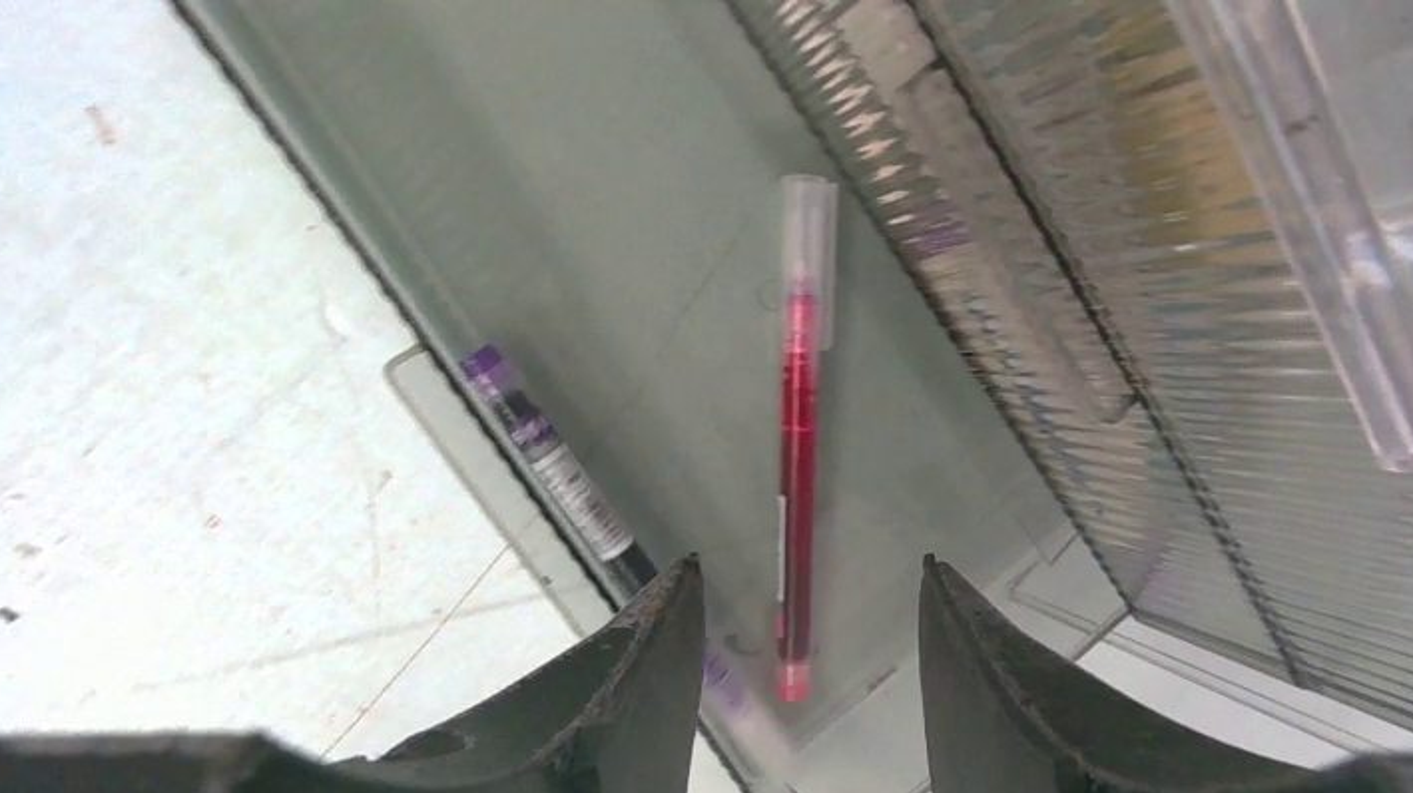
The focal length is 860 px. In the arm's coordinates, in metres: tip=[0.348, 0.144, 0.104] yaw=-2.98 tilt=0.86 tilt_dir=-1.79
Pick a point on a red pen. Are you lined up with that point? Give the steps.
Red pen: at (810, 194)
Where the gripper would land, going straight down: (678, 504)
Gap right in the picture ~ 0.033 m
Gap up in the picture ~ 0.082 m
Picture right, in the arm's axes = (cos(yaw), sin(yaw)) = (cos(-2.98), sin(-2.98)) = (-0.987, -0.161)
Picture up, in the arm's axes = (-sin(yaw), cos(yaw)) = (0.161, -0.987)
Move = gap right * picture right + gap up * picture up = 0.033 * (-0.987, -0.161) + 0.082 * (0.161, -0.987) = (-0.019, -0.086) m
Target = tip + move = (0.348, 0.144) + (-0.019, -0.086) = (0.329, 0.058) m
Distance to move = sqrt((-0.019)**2 + (-0.086)**2) = 0.088 m
Lined up (within 0.02 m)? 0.088 >= 0.02, so no
